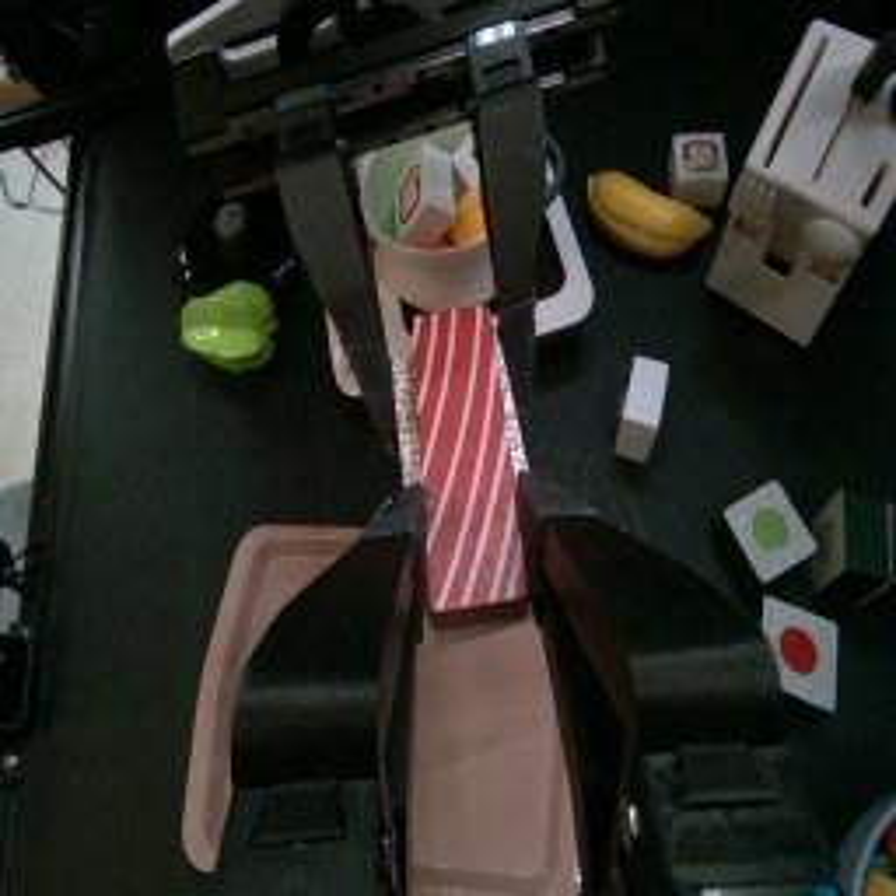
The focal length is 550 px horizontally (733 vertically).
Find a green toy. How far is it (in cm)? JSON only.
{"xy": [229, 323], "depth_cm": 42.8}
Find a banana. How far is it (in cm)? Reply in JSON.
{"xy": [649, 218], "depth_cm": 42.7}
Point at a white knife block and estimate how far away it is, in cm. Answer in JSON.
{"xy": [813, 141], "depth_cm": 30.2}
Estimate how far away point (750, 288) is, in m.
0.396
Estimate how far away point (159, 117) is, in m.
0.607
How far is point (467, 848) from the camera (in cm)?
30.3
